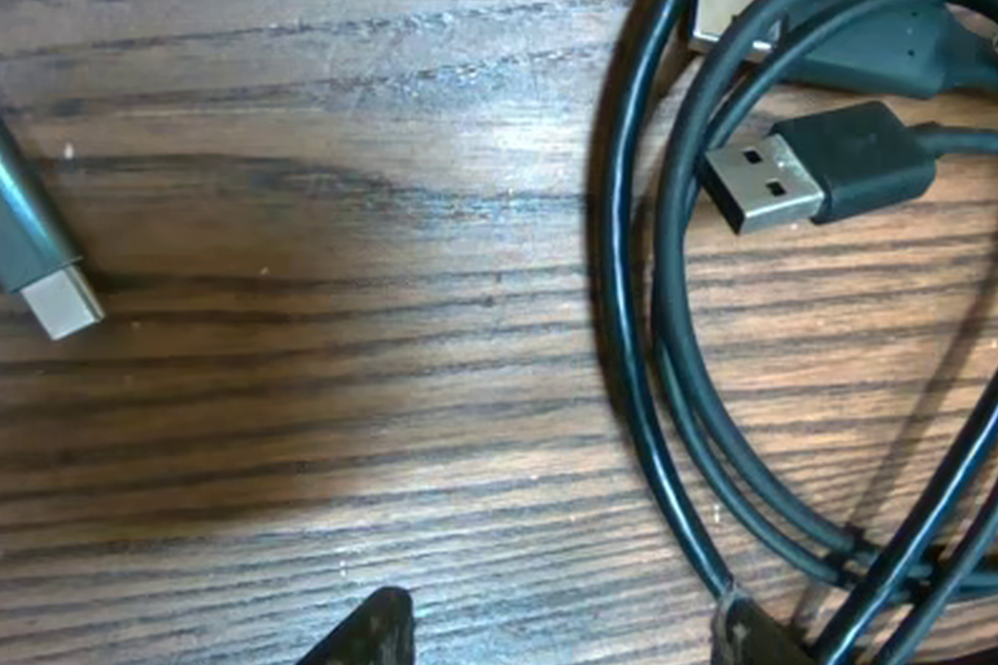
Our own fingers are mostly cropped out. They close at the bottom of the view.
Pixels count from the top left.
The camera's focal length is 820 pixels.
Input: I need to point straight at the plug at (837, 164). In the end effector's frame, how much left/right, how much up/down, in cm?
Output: right by 3.9 cm / up by 4.4 cm
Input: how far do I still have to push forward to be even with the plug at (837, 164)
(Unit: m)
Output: 0.047 m
